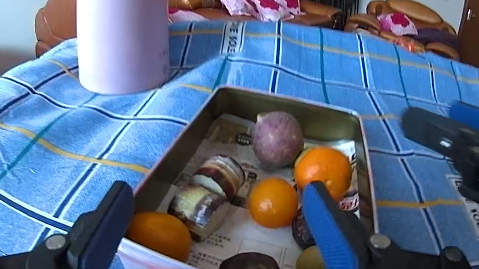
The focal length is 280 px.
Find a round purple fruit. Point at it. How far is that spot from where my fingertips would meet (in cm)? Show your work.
Where the fingertips would meet: at (216, 185), depth: about 13.1 cm
Round purple fruit: at (278, 140), depth: about 22.5 cm
Ahead = object depth - fingertip depth = 22.5 - 13.1 = 9.4 cm
Right of the fingertips: about 5.0 cm
Down from the fingertips: about -1.2 cm
Distance = sqrt(ahead^2 + right^2 + down^2) = sqrt(9.4^2 + 5.0^2 + (-1.2)^2) = 10.7 cm
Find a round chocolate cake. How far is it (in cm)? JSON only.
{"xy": [250, 268], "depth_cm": 13.9}
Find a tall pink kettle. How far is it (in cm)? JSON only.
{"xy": [122, 10], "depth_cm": 30.9}
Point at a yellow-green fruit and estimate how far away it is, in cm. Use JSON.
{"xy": [310, 266], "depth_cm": 14.5}
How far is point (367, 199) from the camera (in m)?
0.171
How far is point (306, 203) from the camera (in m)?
0.109
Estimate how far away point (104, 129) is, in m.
0.287
